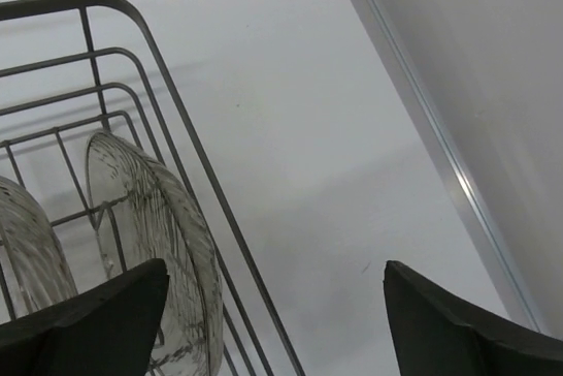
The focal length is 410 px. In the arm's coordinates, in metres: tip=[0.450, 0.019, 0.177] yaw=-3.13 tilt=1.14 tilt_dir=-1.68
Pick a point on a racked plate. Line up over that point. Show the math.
Racked plate: at (13, 218)
Where the gripper would land: (230, 296)
Offset right in the picture ≈ -0.096 m
Offset up in the picture ≈ 0.018 m
Picture right, in the arm's axes = (cos(yaw), sin(yaw)) = (cos(-3.13), sin(-3.13)) = (-1.000, -0.012)
Picture up, in the arm's axes = (-sin(yaw), cos(yaw)) = (0.012, -1.000)
Move = offset right × picture right + offset up × picture up = -0.096 × (-1.000, -0.012) + 0.018 × (0.012, -1.000) = (0.096, -0.017) m
Goal = tip + move = (0.450, 0.019) + (0.096, -0.017) = (0.546, 0.002) m
Distance to move = √(0.096² + (-0.017)²) = 0.097 m
Lined up already (within 0.02 m)? 0.097 ≥ 0.02, so no
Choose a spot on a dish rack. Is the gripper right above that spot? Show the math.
Dish rack: at (66, 3)
Where the gripper would land: (230, 296)
Offset right in the picture ≈ -0.098 m
Offset up in the picture ≈ 0.133 m
Picture right, in the arm's axes = (cos(yaw), sin(yaw)) = (cos(-3.13), sin(-3.13)) = (-1.000, -0.012)
Picture up, in the arm's axes = (-sin(yaw), cos(yaw)) = (0.012, -1.000)
Move = offset right × picture right + offset up × picture up = -0.098 × (-1.000, -0.012) + 0.133 × (0.012, -1.000) = (0.100, -0.132) m
Goal = tip + move = (0.450, 0.019) + (0.100, -0.132) = (0.550, -0.113) m
Distance to move = √(0.100² + (-0.132)²) = 0.166 m
Lined up (within 0.02 m)? 0.166 ≥ 0.02, so no
